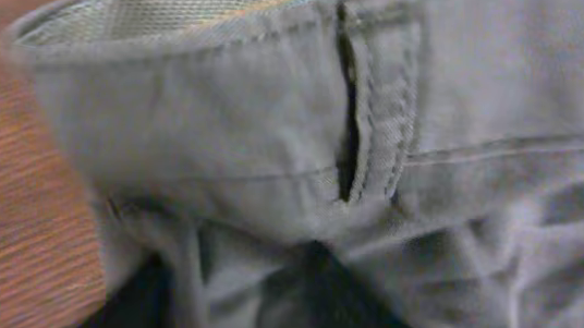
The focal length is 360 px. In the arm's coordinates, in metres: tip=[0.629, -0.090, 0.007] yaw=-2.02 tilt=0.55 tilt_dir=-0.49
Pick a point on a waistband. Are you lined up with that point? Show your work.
Waistband: pixel (222, 104)
Where the gripper would land: (242, 248)
Offset right in the image ≈ -0.006 m
Offset up in the image ≈ 0.046 m
Image right, in the arm's axes = (cos(yaw), sin(yaw)) = (cos(-2.02), sin(-2.02)) = (-0.434, -0.901)
Image up, in the arm's axes = (-sin(yaw), cos(yaw)) = (0.901, -0.434)
Move = offset right * image right + offset up * image up = -0.006 * (-0.434, -0.901) + 0.046 * (0.901, -0.434) = (0.044, -0.015) m
Goal = tip + move = (0.629, -0.090) + (0.044, -0.015) = (0.673, -0.105) m
Distance to move = sqrt(0.044^2 + (-0.015)^2) = 0.046 m
Lined up (within 0.02 m)? 0.046 >= 0.02, so no
